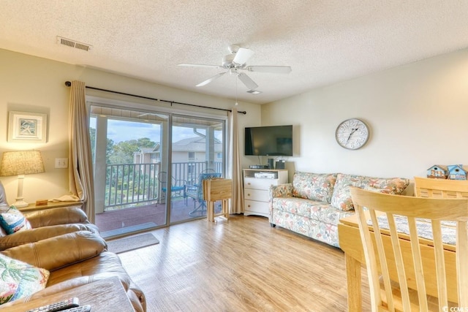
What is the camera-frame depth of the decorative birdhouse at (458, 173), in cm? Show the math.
Edge pixels: (447, 172), (467, 172)
True span across the view ≈ 22.5 cm
Apparent span = 467 - 447 = 20 px
Focal length ≈ 200 px
Distance from the camera = focal length · true span / apparent span = 200 · 22.5 / 20 = 225.0 cm
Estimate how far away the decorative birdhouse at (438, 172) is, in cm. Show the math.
Edge pixels: (426, 171), (447, 172)
True span across the view ≈ 25.1 cm
Apparent span = √((447 - 426)² + (172 - 171)²) = 21 px
Distance from the camera = focal length · true span / apparent span = 200 · 25.1 / 21 = 239.0 cm
